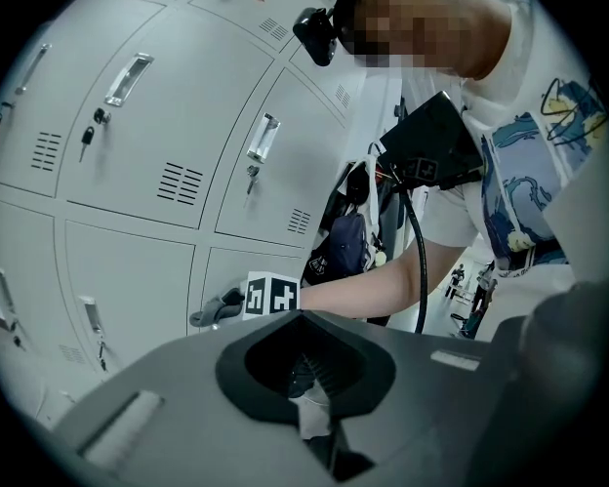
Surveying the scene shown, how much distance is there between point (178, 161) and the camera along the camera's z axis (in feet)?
0.560

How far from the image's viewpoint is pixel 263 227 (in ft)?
1.048

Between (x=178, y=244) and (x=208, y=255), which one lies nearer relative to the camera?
(x=178, y=244)

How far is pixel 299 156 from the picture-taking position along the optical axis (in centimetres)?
32.2

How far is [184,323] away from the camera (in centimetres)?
24.6

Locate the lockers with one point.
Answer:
[136,118]

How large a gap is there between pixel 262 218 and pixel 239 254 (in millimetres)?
92

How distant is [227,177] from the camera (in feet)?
0.773

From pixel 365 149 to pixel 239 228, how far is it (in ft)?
4.530

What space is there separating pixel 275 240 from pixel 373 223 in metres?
0.733

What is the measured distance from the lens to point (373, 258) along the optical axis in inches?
34.20

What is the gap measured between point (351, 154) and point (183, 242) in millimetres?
1249

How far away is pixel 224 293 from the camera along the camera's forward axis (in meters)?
0.300

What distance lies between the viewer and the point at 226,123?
0.648 feet

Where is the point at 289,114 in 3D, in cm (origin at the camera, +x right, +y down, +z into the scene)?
(-3.2, -28.7, 26.5)

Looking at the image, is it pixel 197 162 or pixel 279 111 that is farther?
pixel 279 111

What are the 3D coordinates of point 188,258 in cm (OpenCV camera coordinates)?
(-21.1, 2.7, 22.8)

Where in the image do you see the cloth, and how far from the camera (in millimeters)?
(213, 310), 241 millimeters

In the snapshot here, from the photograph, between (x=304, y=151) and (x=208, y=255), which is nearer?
(x=208, y=255)
